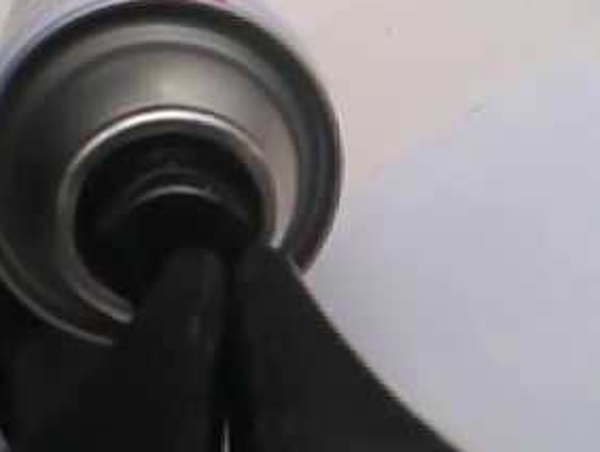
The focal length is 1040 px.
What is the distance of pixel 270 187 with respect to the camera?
148 mm

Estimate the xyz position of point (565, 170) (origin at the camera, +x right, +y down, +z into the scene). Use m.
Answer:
(0.070, -0.015, 0.286)

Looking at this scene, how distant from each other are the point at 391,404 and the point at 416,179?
0.723 feet

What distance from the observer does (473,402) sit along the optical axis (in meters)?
0.25

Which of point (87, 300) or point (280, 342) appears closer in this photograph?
point (280, 342)

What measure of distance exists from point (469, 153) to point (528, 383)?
0.08 m

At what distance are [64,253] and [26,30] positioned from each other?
3.5cm

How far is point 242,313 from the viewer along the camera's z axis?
0.10m

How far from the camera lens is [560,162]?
288 millimetres

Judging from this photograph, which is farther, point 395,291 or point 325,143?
point 395,291

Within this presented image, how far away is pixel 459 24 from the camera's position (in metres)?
0.35

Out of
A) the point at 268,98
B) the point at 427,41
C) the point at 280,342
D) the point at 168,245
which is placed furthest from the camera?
the point at 427,41

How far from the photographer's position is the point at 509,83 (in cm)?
32.4

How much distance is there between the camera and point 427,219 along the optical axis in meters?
0.29

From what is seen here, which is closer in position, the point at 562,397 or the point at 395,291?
the point at 562,397

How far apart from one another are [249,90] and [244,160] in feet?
0.04

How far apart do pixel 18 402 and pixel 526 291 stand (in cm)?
13.2

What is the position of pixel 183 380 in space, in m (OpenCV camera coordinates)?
(-0.010, 0.013, 0.088)

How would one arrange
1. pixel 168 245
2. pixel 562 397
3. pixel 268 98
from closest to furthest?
pixel 168 245 < pixel 268 98 < pixel 562 397

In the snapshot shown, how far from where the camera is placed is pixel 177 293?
0.10m

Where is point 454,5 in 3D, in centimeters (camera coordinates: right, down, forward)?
(5.3, -7.5, 35.7)

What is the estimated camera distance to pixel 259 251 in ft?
0.39

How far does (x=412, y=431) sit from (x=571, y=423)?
170 mm
